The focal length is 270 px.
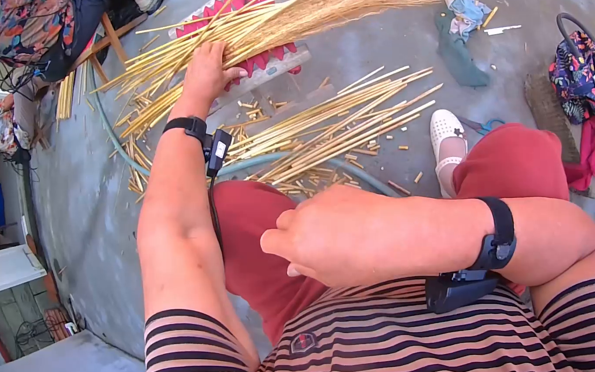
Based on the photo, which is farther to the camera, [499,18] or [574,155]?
[499,18]

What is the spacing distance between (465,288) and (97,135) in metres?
1.438

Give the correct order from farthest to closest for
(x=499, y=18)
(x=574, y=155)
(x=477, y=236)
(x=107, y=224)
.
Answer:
(x=107, y=224) → (x=499, y=18) → (x=574, y=155) → (x=477, y=236)

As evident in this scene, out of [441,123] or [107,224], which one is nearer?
[441,123]

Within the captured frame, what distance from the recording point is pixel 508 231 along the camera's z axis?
155 millimetres

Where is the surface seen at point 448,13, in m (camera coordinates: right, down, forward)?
(0.421, -0.486, 0.558)

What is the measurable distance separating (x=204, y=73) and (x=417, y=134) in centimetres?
54.1

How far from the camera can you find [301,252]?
18.9 cm

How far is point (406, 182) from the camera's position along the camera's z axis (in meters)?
0.676

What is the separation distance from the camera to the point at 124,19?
3.031 feet

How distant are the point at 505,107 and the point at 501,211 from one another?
2.098ft

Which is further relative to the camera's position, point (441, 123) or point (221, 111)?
point (221, 111)

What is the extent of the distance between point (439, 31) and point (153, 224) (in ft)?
2.610

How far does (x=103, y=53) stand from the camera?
3.240 feet

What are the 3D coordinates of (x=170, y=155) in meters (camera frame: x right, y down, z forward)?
(-0.162, -0.035, 0.314)

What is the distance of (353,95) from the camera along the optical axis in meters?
0.673

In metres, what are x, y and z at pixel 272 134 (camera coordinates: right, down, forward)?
(-0.072, -0.144, 0.750)

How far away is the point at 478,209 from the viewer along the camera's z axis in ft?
0.547

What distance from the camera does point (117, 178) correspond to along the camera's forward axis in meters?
0.999

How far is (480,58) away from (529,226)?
0.673m

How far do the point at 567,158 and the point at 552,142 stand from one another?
1.491 feet

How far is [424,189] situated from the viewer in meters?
0.669

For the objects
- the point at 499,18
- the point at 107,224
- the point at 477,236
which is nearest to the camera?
the point at 477,236
